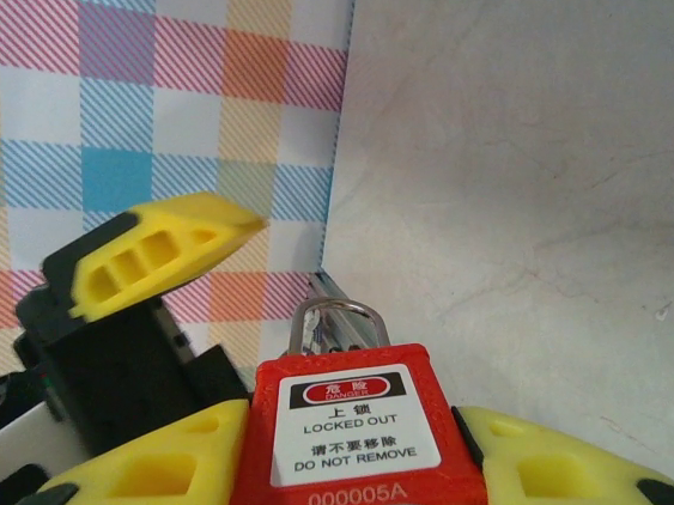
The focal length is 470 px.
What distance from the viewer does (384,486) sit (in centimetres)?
7.1

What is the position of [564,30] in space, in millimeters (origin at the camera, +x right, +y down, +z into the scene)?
(145, -142, 295)

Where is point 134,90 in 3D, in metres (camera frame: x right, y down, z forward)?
(-0.264, -0.212, 0.617)

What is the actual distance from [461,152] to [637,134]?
16.0 centimetres

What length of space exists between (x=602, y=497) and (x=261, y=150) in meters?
0.678

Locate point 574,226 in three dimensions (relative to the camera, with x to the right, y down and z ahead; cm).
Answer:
(14.6, -1.6, 28.5)

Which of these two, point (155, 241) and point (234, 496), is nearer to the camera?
point (234, 496)

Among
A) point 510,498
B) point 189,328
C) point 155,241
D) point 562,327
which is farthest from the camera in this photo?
point 189,328

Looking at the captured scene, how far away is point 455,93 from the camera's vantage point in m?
0.406

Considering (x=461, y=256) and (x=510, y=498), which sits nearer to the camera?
(x=510, y=498)

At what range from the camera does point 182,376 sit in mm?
192

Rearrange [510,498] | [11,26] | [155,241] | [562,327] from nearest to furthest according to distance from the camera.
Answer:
1. [510,498]
2. [155,241]
3. [562,327]
4. [11,26]

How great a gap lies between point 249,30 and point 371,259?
358 mm

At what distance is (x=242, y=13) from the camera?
631 mm

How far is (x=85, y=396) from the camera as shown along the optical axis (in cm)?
16.1

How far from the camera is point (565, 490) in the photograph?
0.070m

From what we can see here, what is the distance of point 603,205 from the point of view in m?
0.266

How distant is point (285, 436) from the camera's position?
81 mm

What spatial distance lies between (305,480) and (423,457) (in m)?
0.019

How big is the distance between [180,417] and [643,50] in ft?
0.948

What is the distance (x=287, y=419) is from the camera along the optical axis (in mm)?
85

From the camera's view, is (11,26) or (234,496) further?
(11,26)

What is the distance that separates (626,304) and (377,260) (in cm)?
31.5
